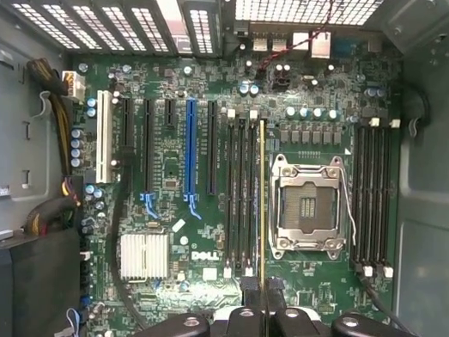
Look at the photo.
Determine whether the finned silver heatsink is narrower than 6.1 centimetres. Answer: Yes
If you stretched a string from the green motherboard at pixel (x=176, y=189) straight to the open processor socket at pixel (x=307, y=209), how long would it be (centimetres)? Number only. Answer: 13.1
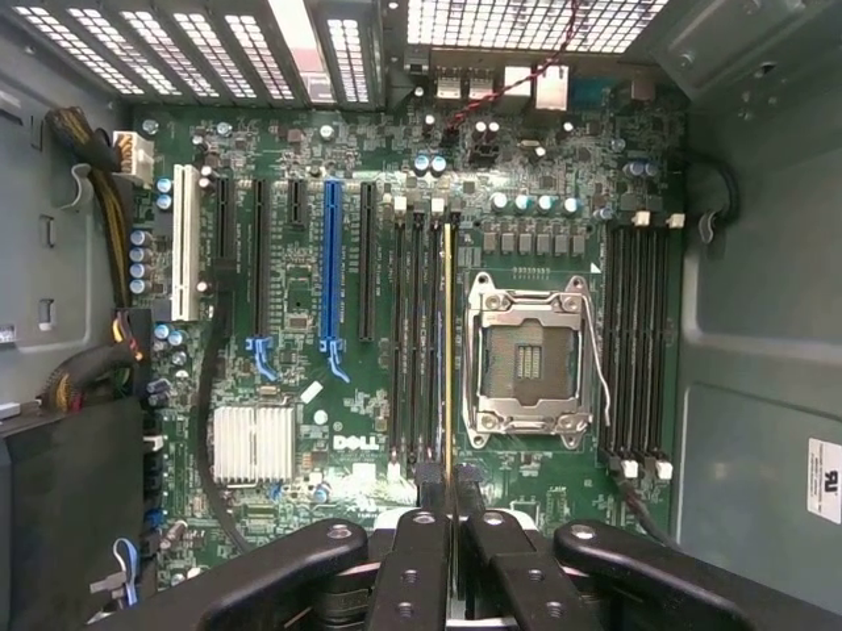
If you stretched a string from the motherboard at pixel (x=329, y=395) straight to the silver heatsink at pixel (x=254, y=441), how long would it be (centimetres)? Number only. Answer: 5.0
